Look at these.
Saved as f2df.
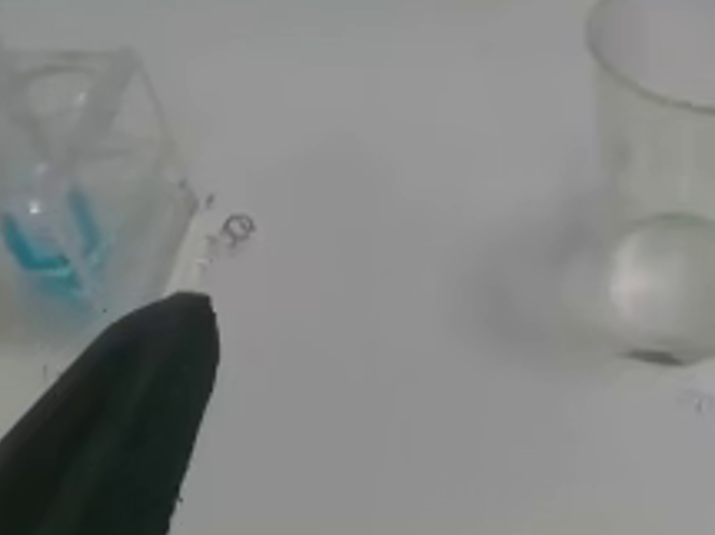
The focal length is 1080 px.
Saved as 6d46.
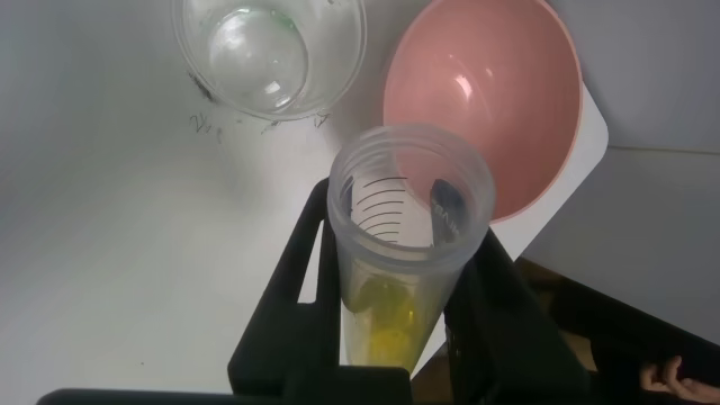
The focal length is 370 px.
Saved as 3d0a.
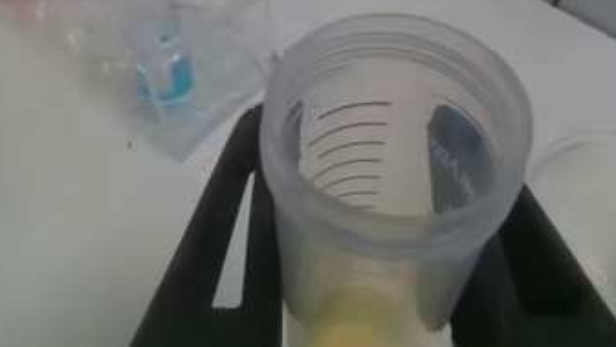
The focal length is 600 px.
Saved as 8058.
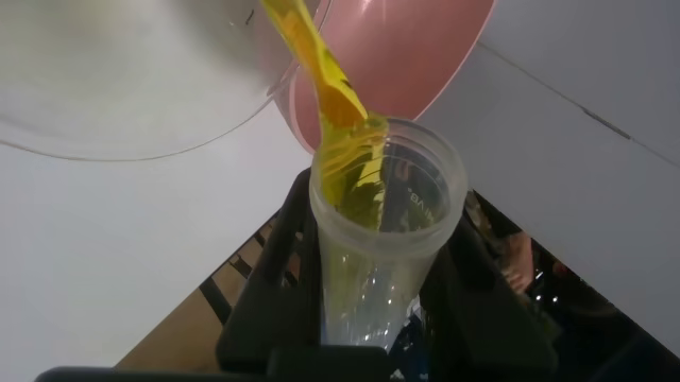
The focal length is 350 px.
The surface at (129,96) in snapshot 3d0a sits 14 in from the camera.
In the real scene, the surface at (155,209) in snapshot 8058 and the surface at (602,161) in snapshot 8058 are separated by 16 in, point to point.
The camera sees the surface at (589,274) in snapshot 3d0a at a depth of 12 in.
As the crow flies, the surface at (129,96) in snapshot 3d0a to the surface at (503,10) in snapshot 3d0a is 10 in.
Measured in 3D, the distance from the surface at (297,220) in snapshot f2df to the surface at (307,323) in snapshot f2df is 2 in.
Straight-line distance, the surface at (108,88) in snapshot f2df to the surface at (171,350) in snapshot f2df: 12 in.
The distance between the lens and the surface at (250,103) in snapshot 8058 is 9 in.
